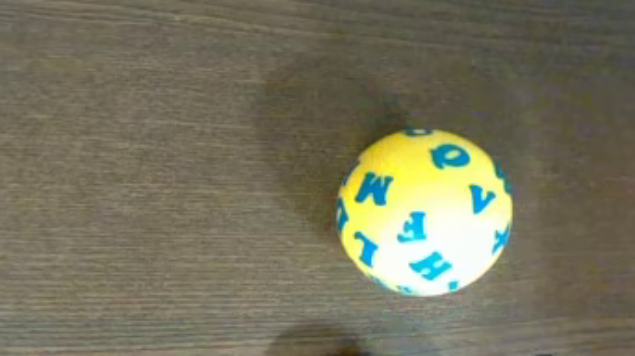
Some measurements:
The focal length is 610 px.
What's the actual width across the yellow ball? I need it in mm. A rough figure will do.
63mm
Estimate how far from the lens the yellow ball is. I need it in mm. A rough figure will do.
211mm
